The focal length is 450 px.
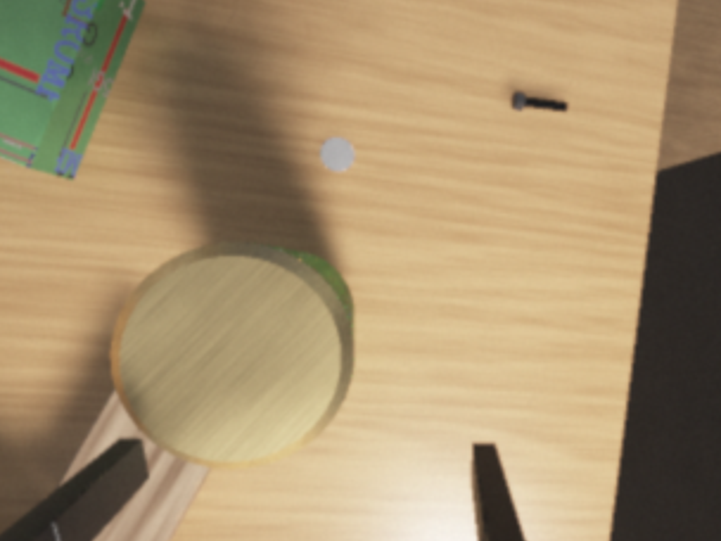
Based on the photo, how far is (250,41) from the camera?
252 mm

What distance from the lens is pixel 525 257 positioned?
0.834ft

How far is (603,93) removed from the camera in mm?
253

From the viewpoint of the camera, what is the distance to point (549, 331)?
0.837ft

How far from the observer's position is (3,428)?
25.5 cm

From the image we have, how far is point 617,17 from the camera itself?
0.252 m

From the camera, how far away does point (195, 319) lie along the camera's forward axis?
5.19 inches

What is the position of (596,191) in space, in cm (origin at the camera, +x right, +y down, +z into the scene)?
(14.4, -4.8, 25.4)

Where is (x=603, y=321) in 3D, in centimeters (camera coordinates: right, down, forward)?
(15.1, 3.2, 25.5)

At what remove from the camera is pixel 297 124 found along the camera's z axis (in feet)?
0.828

